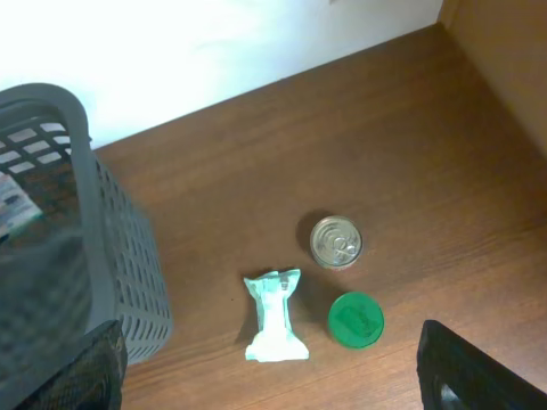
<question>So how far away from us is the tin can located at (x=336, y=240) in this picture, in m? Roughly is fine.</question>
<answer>Its depth is about 0.53 m.</answer>
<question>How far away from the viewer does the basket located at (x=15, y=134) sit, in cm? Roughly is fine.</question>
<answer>I'd say 40 cm.</answer>
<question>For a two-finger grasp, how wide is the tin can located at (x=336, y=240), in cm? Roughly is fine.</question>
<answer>Around 7 cm across.</answer>
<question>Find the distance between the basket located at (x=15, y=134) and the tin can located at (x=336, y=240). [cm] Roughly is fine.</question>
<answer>roughly 42 cm</answer>
